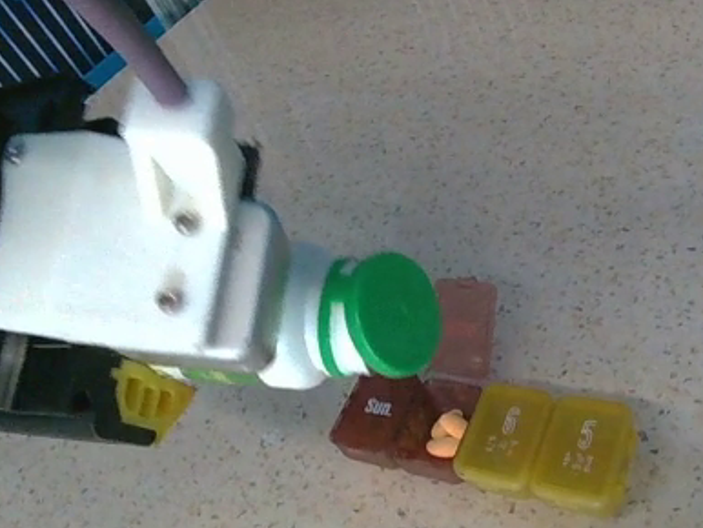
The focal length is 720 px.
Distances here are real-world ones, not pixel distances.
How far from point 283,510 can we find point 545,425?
12.0cm

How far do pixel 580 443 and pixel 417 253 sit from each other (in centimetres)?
16.2

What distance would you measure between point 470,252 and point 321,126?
0.629 ft

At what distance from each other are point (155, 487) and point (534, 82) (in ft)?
1.048

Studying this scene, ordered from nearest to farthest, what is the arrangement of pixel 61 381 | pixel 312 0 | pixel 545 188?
pixel 61 381 < pixel 545 188 < pixel 312 0

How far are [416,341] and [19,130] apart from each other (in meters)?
0.131

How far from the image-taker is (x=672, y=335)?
279 mm

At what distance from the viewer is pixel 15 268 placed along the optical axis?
19.0cm

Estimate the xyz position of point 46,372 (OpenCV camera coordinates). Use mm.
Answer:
(-84, 31, 207)

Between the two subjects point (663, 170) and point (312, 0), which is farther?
point (312, 0)

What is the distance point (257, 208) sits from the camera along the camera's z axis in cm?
18.5

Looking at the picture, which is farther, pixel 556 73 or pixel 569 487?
pixel 556 73

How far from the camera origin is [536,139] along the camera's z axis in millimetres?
406

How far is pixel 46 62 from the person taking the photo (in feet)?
2.542

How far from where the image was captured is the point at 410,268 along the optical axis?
225 mm

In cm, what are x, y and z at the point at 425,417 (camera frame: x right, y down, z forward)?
(2.9, 6.1, 27.8)

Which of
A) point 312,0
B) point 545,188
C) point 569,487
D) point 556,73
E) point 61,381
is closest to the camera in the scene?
point 61,381

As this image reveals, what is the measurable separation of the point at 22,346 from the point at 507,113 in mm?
316

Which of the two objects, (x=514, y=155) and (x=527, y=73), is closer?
(x=514, y=155)

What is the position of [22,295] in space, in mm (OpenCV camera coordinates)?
(-81, 8, 186)

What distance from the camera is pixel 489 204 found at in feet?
1.258

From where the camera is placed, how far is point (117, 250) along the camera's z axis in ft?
0.594

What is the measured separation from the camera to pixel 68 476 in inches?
14.50
